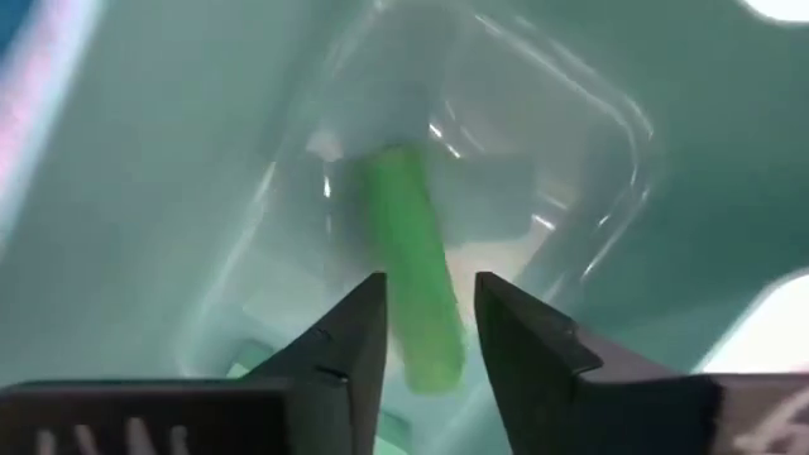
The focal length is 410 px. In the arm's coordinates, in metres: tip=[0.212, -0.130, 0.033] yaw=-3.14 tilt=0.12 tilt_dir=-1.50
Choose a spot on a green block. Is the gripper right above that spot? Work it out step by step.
Green block: at (411, 285)
Going straight down, the gripper lands at: (434, 258)
Error right in the image ≈ -0.008 m
Error up in the image ≈ -0.009 m
Image right, in the arm's axes = (cos(yaw), sin(yaw)) = (cos(-3.14), sin(-3.14)) = (-1.000, -0.002)
Image up, in the arm's axes = (-sin(yaw), cos(yaw)) = (0.002, -1.000)
Move = error right × image right + error up × image up = -0.008 × (-1.000, -0.002) + (-0.009) × (0.002, -1.000) = (0.008, 0.009) m
Goal = tip + move = (0.212, -0.130) + (0.008, 0.009) = (0.220, -0.121) m
Distance to move = √(0.008² + 0.009²) = 0.012 m
Lined up (within 0.02 m)? 0.012 < 0.02, so yes
